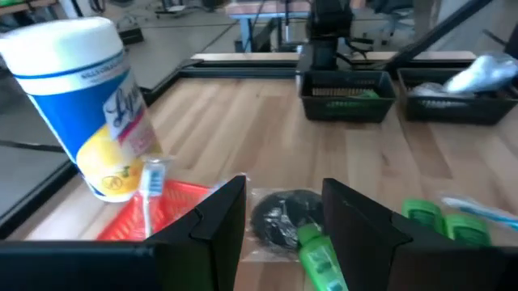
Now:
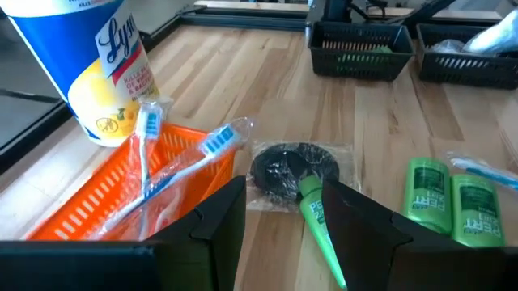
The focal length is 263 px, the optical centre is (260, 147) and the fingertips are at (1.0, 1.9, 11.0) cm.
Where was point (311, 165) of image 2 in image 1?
[308, 212]
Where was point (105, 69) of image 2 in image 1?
[112, 132]
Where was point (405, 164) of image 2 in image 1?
[399, 206]
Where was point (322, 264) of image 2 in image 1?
out of view
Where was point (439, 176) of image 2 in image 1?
[431, 218]
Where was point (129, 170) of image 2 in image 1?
[134, 228]
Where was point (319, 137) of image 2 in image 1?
[314, 182]
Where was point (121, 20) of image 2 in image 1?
[126, 89]
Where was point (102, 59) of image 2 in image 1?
[109, 124]
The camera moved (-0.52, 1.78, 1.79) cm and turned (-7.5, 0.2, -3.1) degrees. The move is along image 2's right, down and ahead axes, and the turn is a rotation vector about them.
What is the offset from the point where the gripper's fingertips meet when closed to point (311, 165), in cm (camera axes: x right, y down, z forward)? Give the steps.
Match in image 1: (308, 212)
Lens distortion: small
Corrected for the turn = (308, 212) rotated by (7.5, -0.2, 3.1) degrees = (303, 179)
Disparity in y = 179 - 165 = 14 px
Pixels from centre = 179 - 147 = 32 px
Depth = (focal length * move down - pixels from centre * move ahead) / disparity = (263 * 1.78 - 32 * 1.79) / 14 = (468.14 - 57.28) / 14 = 410.86 / 14 = 29.3 cm
Right of the camera = (x - centre x) * depth / focal length = (311 - 260) * 29.3 / 263 = 5.7 cm
Down from the camera = (y - centre y) * depth / focal length = (165 - 147) * 29.3 / 263 = 2.0 cm
From the fingertips = (right, down, depth) - fingertips = (5.7, 2.0, 29.3) - (1.0, 1.9, 11.0) = (4.7, 0.1, 18.3) cm
Between the fingers? no
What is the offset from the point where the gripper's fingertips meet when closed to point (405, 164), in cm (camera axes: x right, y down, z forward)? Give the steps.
Match in image 1: (399, 206)
Lens distortion: small
Corrected for the turn = (399, 206) rotated by (7.5, -0.2, 3.1) degrees = (392, 178)
Disparity in y = 178 - 164 = 14 px
Pixels from centre = 178 - 147 = 31 px
Depth = (focal length * move down - pixels from centre * move ahead) / disparity = (263 * 1.78 - 31 * 1.79) / 14 = (468.14 - 55.49) / 14 = 412.65 / 14 = 29.5 cm
Right of the camera ≈ 16.5 cm
Down from the camera ≈ 1.9 cm
From the fingertips = (right, down, depth) - fingertips = (16.5, 1.9, 29.5) - (1.0, 1.9, 11.0) = (15.5, 0.0, 18.5) cm
Between the fingers? no
